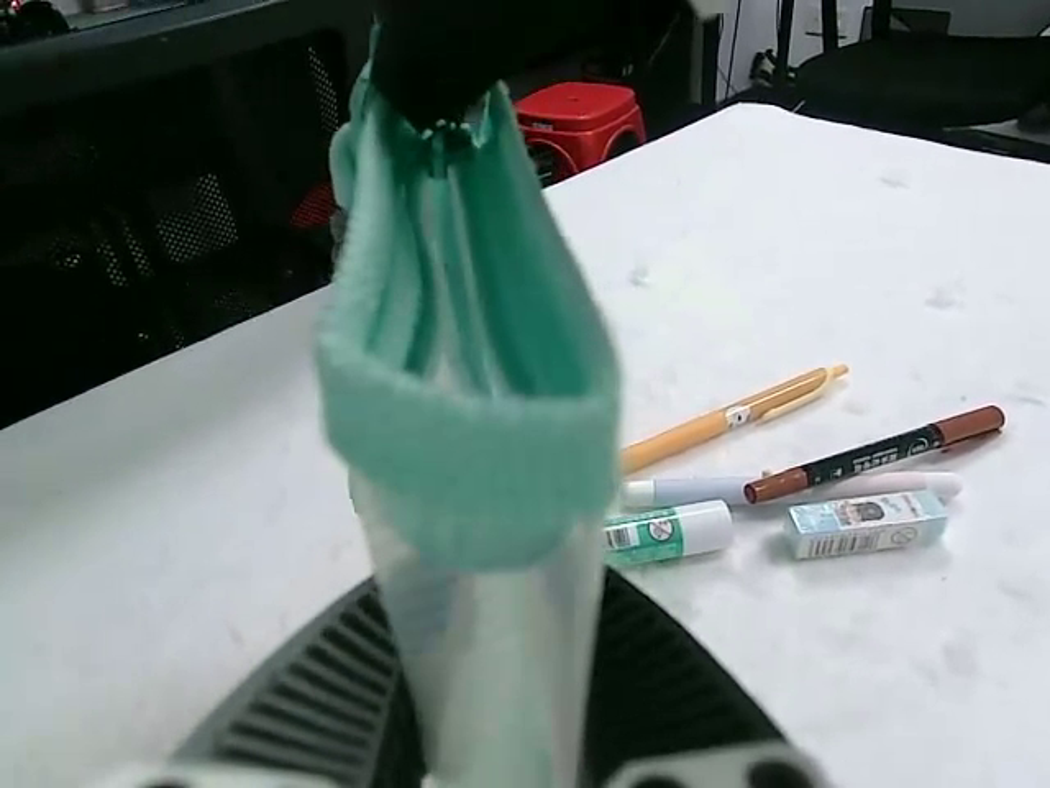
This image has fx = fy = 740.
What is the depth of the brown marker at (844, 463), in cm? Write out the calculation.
Real size ~ 12.1 cm
Endpoints: (745, 494), (1003, 415)
Apparent size = sqrt((1003 - 745)**2 + (494 - 415)**2) = 270 px
Distance = focal length * real size / apparent size = 740 * 12.1 / 270 = 33.2 cm
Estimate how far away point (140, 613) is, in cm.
31.3
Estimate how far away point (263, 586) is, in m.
0.316
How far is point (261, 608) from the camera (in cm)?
30.7
